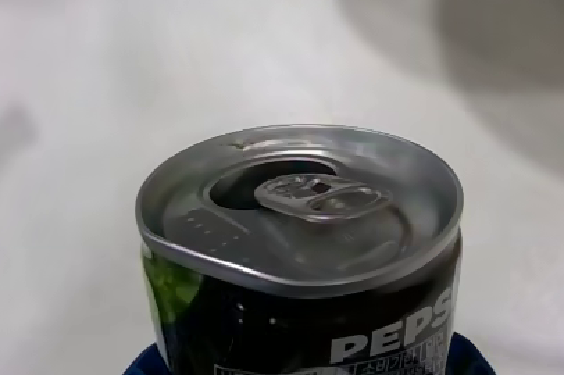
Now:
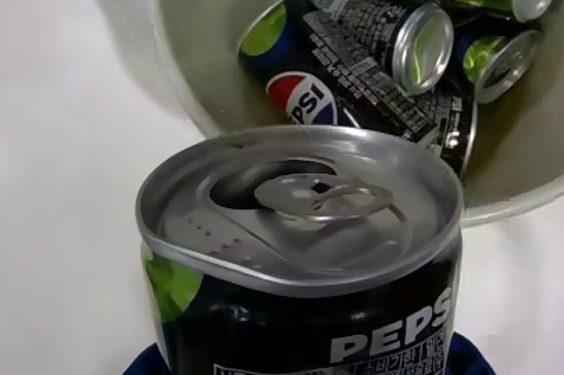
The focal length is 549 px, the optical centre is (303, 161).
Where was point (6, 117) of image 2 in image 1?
[187, 88]
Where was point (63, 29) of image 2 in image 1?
out of view
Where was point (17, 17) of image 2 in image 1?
out of view
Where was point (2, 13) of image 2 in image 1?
out of view
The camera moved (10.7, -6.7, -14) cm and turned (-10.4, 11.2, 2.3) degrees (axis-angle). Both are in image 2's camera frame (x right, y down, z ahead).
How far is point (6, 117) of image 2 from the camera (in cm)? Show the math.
Match in image 1: (187, 88)
Lens distortion: small
Corrected for the turn = (187, 88) rotated by (10.4, -11.2, -2.3) degrees = (55, -18)
Shift in y = -18 - 117 = -135 px
Pixels from centre = -18 - 161 = -179 px
Depth = (focal length * move down - pixels from centre * move ahead) / shift = (549 * (-6.7) - (-179) * (-14)) / (-135) = (-3678.3 - 2506) / (-135) = -6184.3 / (-135) = 45.8 cm
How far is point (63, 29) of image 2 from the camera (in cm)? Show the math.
Match in image 1: out of view, so can't triangulate
Depth by eye: about 46.3 cm
